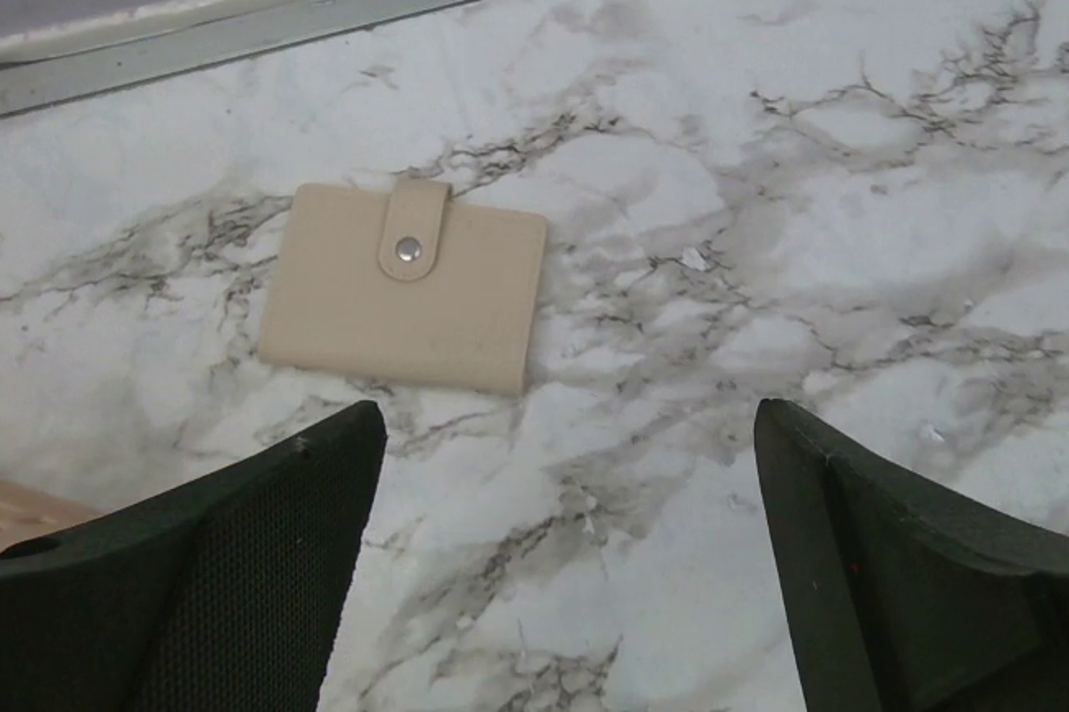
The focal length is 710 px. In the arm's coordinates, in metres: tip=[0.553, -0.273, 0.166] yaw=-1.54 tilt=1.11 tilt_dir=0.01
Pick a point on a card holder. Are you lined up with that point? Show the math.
Card holder: pixel (405, 273)
Where the gripper would land if it went straight down: (564, 455)
Offset right in the image ≈ -0.064 m
Offset up in the image ≈ 0.070 m
Image right, in the arm's axes = (cos(yaw), sin(yaw)) = (cos(-1.54), sin(-1.54)) = (0.031, -1.000)
Image up, in the arm's axes = (-sin(yaw), cos(yaw)) = (1.000, 0.031)
Move = offset right * image right + offset up * image up = -0.064 * (0.031, -1.000) + 0.070 * (1.000, 0.031) = (0.068, 0.066) m
New position = tip + move = (0.553, -0.273) + (0.068, 0.066) = (0.621, -0.207) m
Distance to move = sqrt(0.068^2 + 0.066^2) = 0.095 m
Lined up (within 0.02 m)? 0.095 >= 0.02, so no
